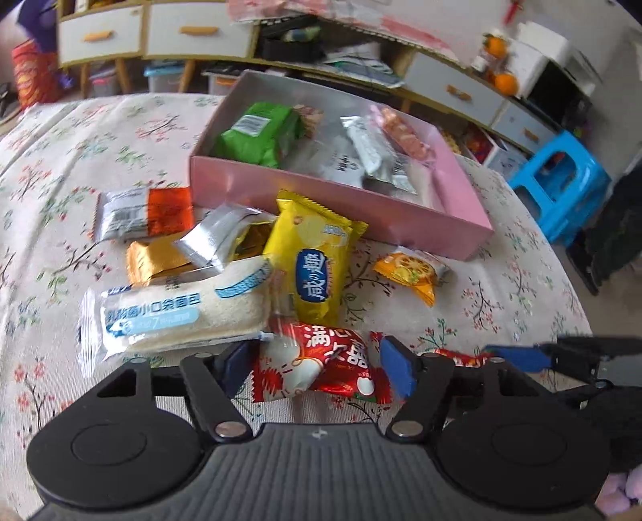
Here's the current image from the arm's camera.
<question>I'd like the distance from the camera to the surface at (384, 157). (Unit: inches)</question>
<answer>10.0in</answer>
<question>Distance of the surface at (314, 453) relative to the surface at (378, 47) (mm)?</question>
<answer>1166mm</answer>
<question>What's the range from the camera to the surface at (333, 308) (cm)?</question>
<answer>17.5cm</answer>
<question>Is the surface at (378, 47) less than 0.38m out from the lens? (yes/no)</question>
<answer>no</answer>
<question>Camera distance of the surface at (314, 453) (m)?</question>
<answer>0.053m</answer>
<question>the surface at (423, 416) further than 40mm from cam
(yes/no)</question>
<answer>yes</answer>
